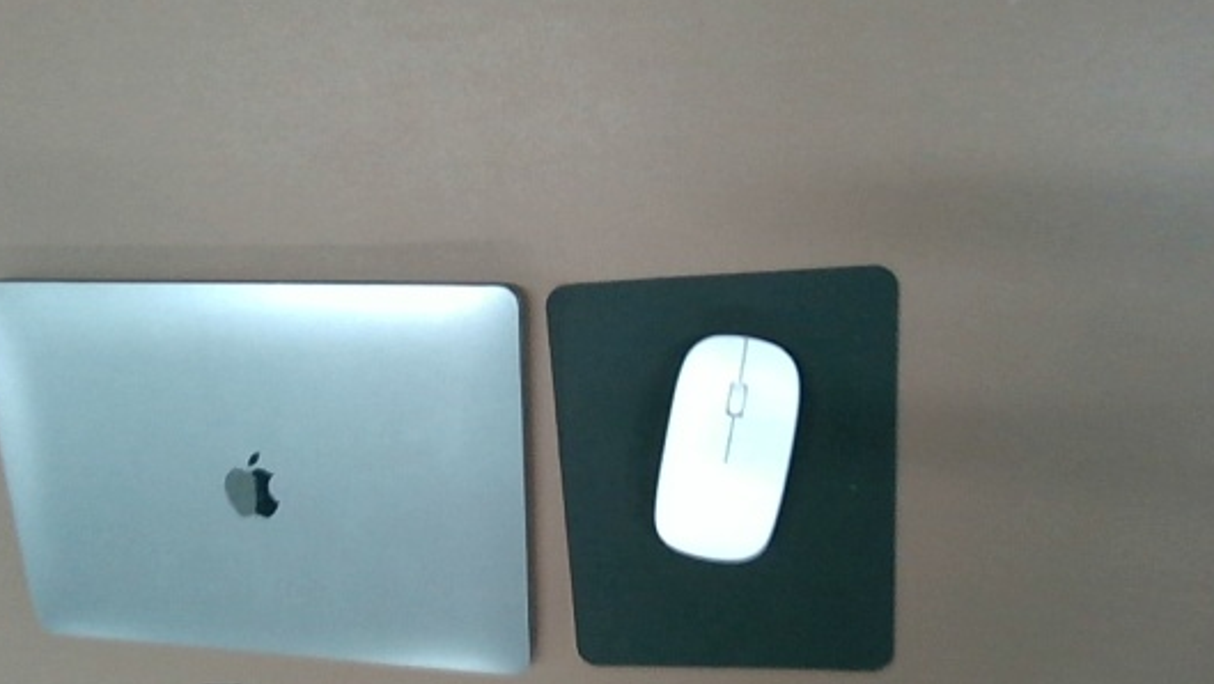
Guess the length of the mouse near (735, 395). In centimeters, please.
11.3
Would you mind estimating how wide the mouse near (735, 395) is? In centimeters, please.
5.9
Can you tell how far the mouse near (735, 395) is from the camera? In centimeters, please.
41.1
